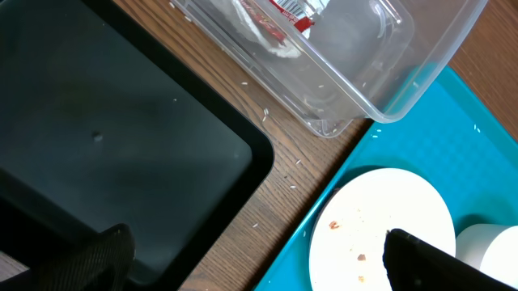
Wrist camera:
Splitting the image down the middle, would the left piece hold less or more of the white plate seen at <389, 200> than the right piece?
less
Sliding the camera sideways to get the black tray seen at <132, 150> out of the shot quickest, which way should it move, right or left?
right
